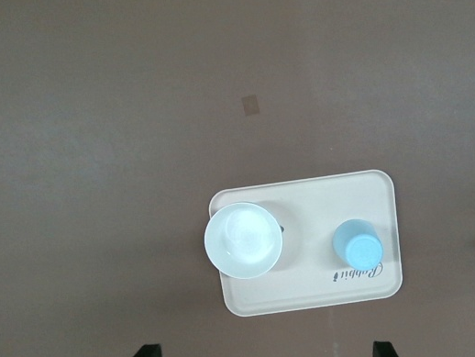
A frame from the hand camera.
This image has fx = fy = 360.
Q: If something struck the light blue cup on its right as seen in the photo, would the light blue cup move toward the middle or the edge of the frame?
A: The middle.
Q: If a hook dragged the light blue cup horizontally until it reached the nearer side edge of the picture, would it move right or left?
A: Right.
